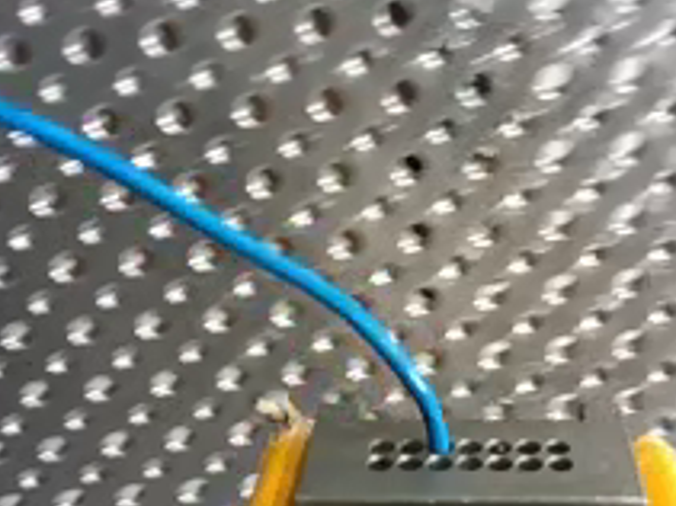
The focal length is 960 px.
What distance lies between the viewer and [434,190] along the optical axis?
0.879 ft

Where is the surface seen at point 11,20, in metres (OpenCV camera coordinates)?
(-0.082, -0.059, 0.265)

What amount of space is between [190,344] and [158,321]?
12mm

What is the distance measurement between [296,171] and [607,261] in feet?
0.300

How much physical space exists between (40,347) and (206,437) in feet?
0.183

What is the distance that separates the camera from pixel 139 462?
0.314 metres

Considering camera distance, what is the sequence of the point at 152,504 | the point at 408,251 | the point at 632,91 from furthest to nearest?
the point at 152,504 → the point at 408,251 → the point at 632,91

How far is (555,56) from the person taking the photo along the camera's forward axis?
0.251 metres

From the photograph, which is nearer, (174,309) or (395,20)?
(395,20)

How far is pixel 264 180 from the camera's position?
0.907ft

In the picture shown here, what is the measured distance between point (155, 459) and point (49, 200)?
0.287 ft

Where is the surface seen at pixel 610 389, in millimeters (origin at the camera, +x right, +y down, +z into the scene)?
(83, 41, 286)

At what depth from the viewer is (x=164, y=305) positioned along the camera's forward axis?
0.291m

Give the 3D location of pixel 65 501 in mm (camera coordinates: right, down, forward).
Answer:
(-89, 82, 326)

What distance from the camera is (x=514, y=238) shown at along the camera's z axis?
10.68 inches

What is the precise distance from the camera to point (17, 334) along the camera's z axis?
30.4 cm

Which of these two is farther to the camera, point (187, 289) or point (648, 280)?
point (187, 289)

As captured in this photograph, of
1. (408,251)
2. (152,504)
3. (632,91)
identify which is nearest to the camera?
(632,91)

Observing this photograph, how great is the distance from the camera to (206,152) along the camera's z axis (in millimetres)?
272

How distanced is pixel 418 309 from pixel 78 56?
114 mm

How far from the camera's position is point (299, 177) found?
271 mm

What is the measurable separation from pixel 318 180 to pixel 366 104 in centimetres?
2.6
